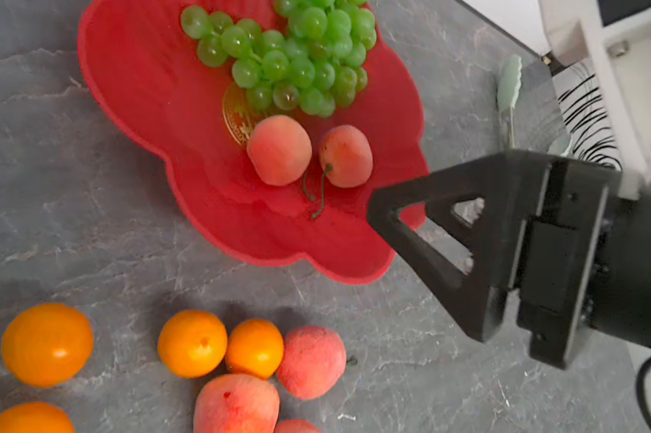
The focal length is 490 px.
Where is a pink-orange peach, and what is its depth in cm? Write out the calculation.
Location: (281, 146)
Endpoints: (252, 163), (308, 135)
Size in pixels = √((308 − 252)² + (163 − 135)²) = 63 px
Physical size ≈ 3.9 cm
Depth = focal length × physical size ÷ size in pixels = 490 × 3.9 ÷ 63 = 30.3 cm
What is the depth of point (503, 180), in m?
0.170
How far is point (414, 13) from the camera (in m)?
0.552
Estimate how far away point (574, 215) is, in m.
0.158
